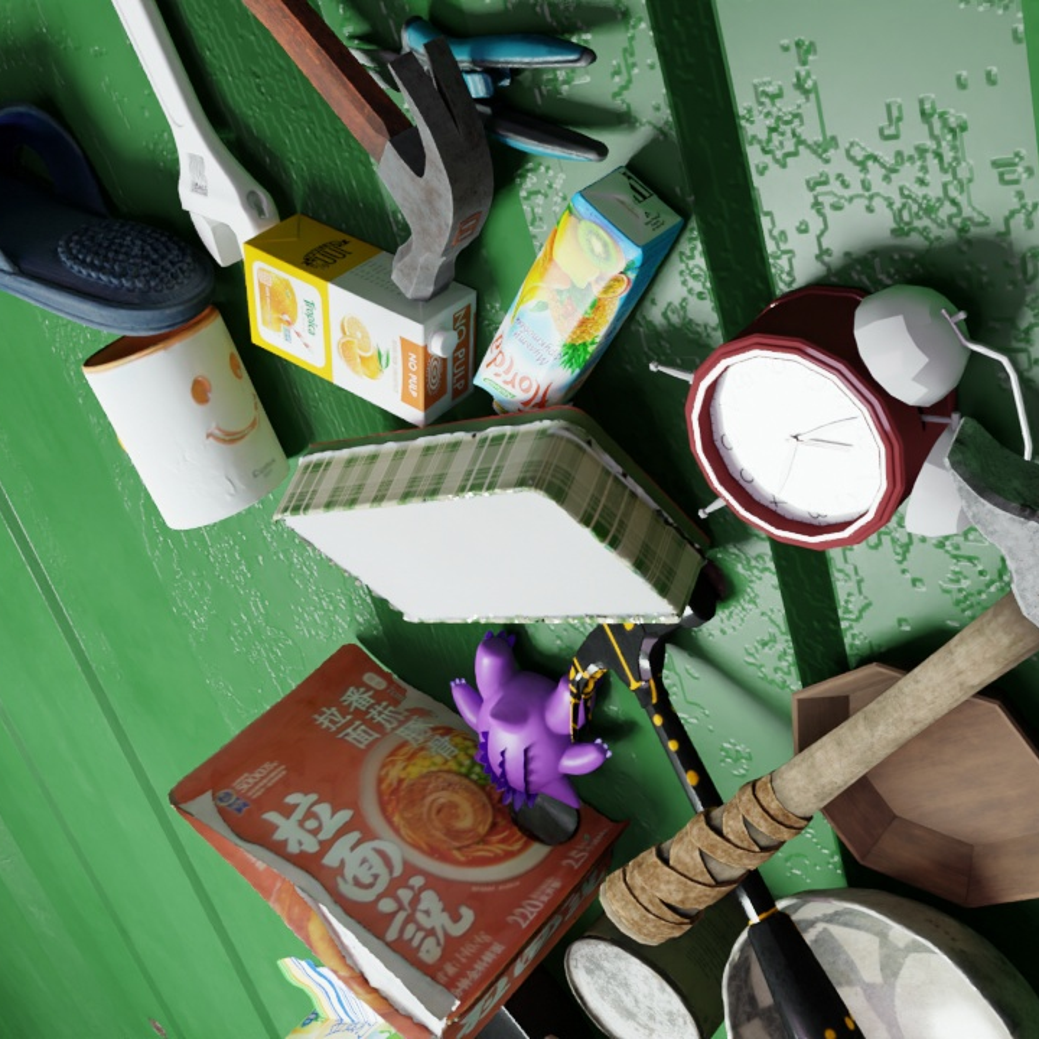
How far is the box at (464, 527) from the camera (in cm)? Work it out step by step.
Endpoints: (277, 519), (684, 514)
Actual size ≈ 19.8 cm
Apparent size = √((684 - 277)² + (519 - 514)²) = 407 px
Focal length ≈ 1320 px
Distance from the camera = focal length · actual size / apparent size = 1320 · 19.8 / 407 = 64.2 cm
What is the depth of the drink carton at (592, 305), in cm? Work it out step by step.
Endpoints: (641, 179), (498, 413)
Actual size ≈ 11.7 cm
Apparent size = √((641 - 498)² + (413 - 179)²) = 274 px
Distance from the camera = focal length · actual size / apparent size = 1320 · 11.7 / 274 = 56.4 cm
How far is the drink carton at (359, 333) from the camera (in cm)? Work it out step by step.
Endpoints: (242, 261), (477, 364)
Actual size ≈ 12.6 cm
Apparent size = √((477 - 242)² + (364 - 261)²) = 257 px
Distance from the camera = focal length · actual size / apparent size = 1320 · 12.6 / 257 = 64.7 cm
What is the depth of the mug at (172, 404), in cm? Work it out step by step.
Endpoints: (121, 337), (215, 523)
Actual size ≈ 12.0 cm
Apparent size = √((215 - 121)² + (523 - 337)²) = 208 px
Distance from the camera = focal length · actual size / apparent size = 1320 · 12.0 / 208 = 76.2 cm
